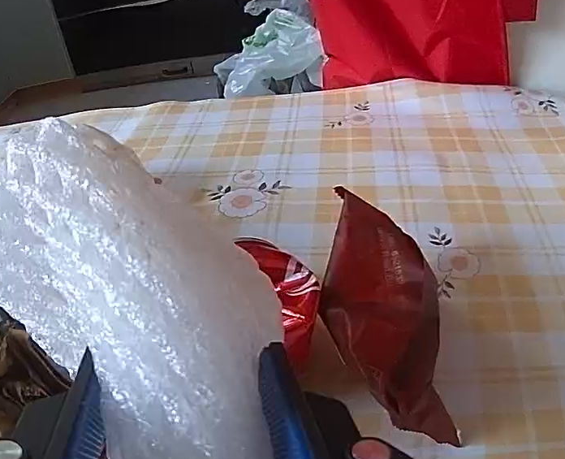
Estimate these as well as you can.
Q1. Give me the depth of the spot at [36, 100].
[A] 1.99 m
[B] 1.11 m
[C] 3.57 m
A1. A

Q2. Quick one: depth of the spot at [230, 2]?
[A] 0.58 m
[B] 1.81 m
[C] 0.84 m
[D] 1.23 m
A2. B

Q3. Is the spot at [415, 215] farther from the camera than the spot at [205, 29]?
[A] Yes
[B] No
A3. B

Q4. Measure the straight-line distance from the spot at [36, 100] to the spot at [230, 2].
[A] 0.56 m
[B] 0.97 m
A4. B

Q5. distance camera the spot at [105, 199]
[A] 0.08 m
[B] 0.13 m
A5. B

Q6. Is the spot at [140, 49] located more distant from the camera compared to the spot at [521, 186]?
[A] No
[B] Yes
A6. B

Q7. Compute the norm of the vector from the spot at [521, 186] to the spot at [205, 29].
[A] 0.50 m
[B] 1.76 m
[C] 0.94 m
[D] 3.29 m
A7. B

